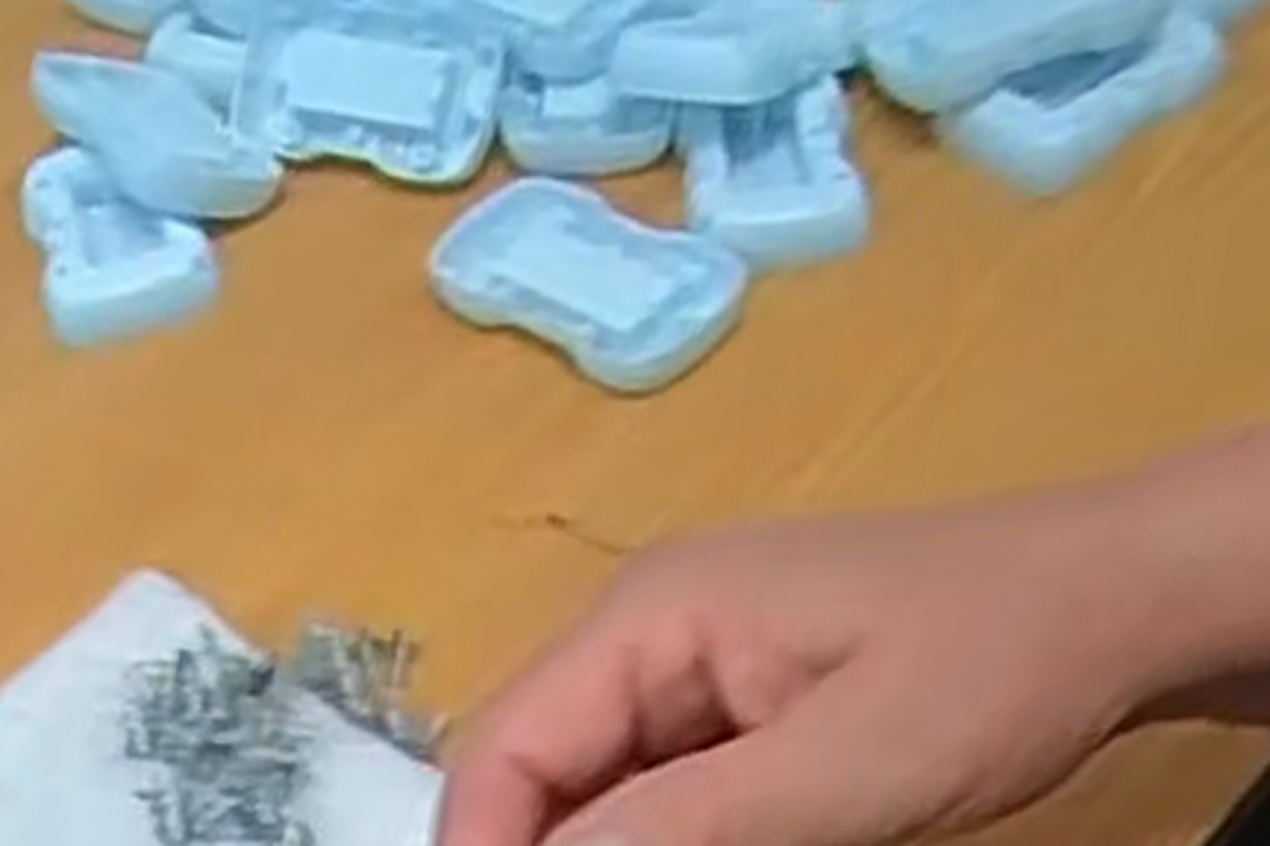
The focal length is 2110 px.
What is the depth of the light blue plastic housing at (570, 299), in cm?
62.2
